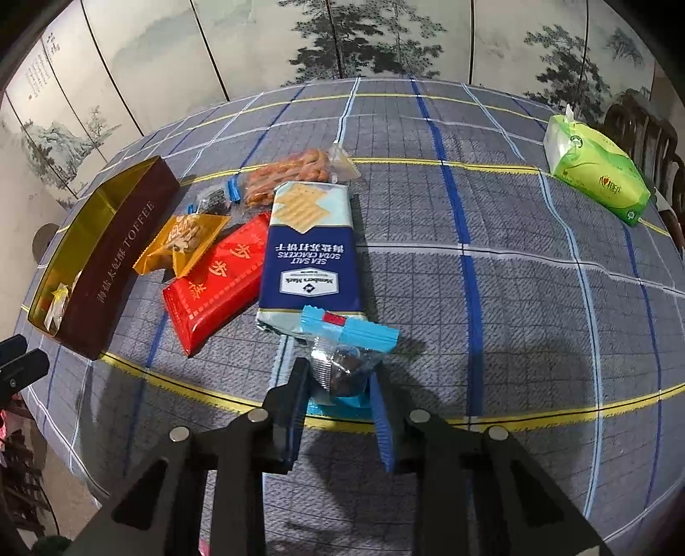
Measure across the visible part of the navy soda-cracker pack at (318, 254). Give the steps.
Physical span: about 5.2 cm
Endpoints: (264, 262), (355, 250)
Span in pixels = sqrt((355 - 264)^2 + (262 - 250)^2) = 92 px
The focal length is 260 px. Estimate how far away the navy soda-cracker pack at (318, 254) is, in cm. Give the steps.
Distance = focal length * physical span / span in pixels = 260 * 5.2 / 92 = 14.7 cm
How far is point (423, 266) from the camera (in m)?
0.158
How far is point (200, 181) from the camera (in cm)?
25.6
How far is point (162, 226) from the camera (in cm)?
22.6
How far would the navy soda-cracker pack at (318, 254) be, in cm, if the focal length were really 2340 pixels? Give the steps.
Distance = focal length * physical span / span in pixels = 2340 * 5.2 / 92 = 132.3 cm
